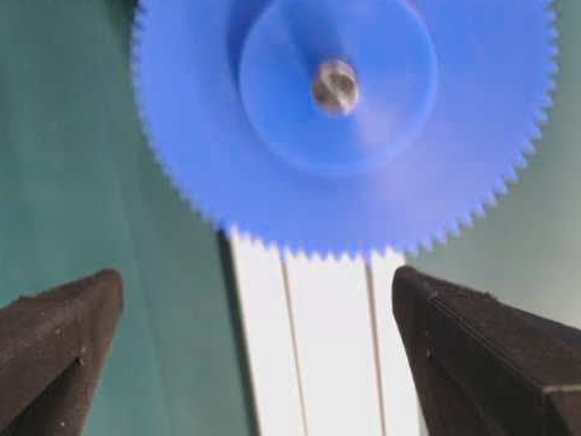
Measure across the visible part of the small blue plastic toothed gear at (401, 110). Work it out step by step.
Actual size ≈ 11.5 cm
Opposite edges: (140, 110), (546, 110)
Apparent size = 546 − 140 = 406 px
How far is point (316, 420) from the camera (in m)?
0.31
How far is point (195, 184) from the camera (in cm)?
23.5
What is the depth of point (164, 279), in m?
0.30
